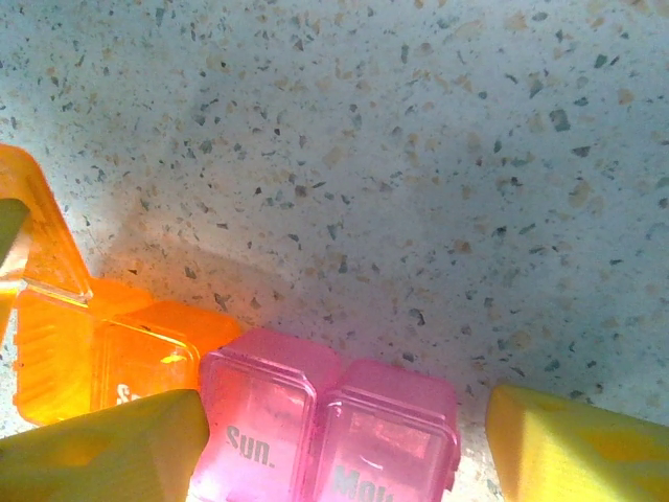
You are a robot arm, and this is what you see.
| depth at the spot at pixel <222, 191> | 10.8 cm |
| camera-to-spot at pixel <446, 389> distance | 9.4 cm |
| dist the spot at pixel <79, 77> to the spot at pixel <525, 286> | 13.1 cm |
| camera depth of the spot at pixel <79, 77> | 11.6 cm |
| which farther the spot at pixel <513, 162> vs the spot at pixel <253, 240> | The spot at pixel <253, 240> |
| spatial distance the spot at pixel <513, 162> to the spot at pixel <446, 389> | 5.3 cm |
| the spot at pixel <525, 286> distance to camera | 9.0 cm |
